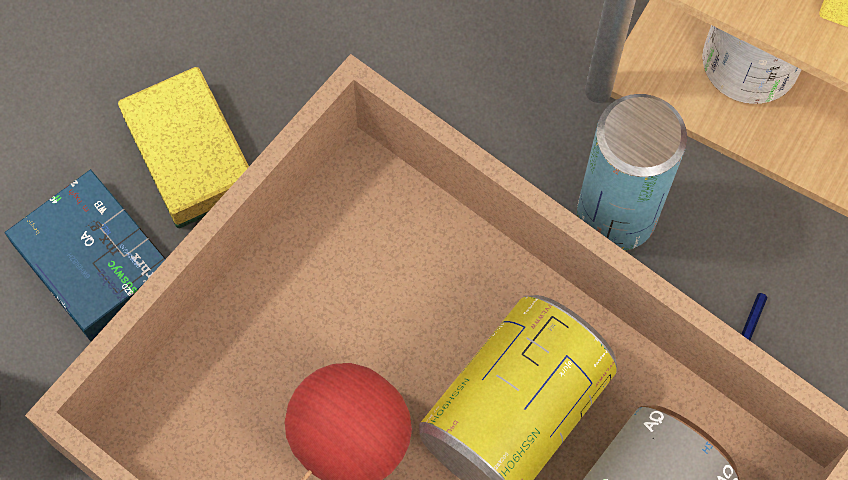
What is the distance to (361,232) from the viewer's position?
42.00 inches

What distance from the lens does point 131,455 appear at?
1014 millimetres

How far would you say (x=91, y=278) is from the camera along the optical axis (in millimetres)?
1032

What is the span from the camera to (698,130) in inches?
42.80

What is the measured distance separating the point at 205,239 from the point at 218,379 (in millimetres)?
99

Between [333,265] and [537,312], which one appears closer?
[537,312]

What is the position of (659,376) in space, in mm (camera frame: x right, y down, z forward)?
(149, 87, 1034)

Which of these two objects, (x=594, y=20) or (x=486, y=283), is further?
(x=594, y=20)

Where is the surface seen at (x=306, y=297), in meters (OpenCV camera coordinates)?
(-0.076, 0.037, 1.051)

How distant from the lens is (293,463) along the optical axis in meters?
1.013

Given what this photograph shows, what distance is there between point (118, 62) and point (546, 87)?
29.3 cm

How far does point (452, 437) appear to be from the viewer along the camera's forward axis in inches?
37.23

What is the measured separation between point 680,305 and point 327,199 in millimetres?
248

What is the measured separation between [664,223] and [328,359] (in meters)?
0.239

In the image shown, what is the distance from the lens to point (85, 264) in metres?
1.035

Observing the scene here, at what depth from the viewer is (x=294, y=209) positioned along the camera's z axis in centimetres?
107.2

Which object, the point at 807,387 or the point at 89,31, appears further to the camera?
the point at 89,31
